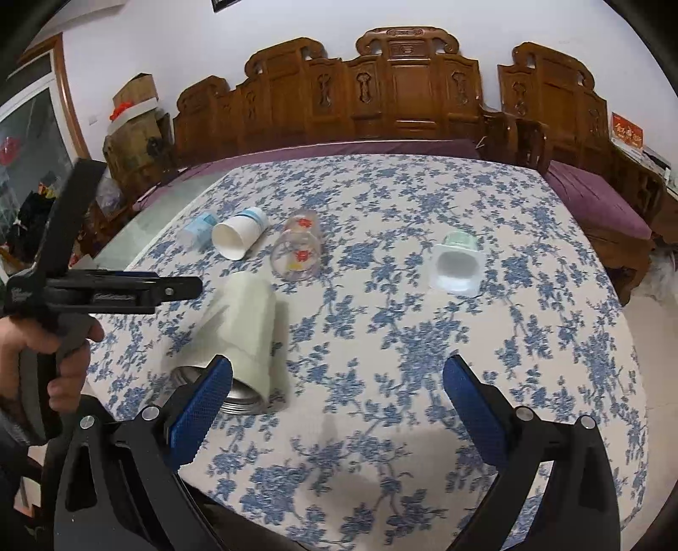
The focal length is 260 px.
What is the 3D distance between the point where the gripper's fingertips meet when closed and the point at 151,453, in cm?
9.8

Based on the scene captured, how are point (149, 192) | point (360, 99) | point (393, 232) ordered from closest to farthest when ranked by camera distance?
point (393, 232) < point (360, 99) < point (149, 192)

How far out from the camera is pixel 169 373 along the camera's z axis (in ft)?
0.888

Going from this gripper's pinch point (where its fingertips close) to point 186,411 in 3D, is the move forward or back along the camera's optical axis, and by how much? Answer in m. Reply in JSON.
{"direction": "back", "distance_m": 0.058}

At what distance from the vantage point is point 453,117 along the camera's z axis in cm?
99.6

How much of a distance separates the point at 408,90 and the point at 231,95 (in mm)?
1109

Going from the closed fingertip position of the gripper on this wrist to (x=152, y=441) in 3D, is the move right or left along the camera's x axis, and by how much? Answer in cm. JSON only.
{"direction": "left", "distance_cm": 5.6}

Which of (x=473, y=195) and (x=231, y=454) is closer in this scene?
(x=231, y=454)

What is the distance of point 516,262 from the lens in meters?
0.310

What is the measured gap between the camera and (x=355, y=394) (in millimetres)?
230

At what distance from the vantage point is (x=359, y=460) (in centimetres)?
18.5

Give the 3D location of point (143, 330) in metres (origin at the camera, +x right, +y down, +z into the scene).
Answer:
(-0.312, 0.072, 0.329)

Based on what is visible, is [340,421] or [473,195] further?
[473,195]

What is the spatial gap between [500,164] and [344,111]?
93.6 centimetres

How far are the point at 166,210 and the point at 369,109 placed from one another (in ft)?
3.500

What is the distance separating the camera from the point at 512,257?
1.044 feet

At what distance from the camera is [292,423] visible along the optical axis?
8.56 inches

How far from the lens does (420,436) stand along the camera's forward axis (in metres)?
0.190

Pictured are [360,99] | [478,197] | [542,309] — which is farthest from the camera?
[360,99]

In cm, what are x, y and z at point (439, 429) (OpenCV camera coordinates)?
(8.9, 12.6, 19.1)

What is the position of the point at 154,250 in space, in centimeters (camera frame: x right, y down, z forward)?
(-43.7, -8.4, 50.8)

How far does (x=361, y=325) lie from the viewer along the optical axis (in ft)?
0.935

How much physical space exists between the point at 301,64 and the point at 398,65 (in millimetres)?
534

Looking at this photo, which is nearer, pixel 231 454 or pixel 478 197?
pixel 231 454

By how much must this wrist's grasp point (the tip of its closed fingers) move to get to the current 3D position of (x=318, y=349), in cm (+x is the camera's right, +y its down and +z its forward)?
(-2.2, 3.1, 14.4)

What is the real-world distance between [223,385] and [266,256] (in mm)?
325

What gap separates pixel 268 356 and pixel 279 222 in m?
0.312
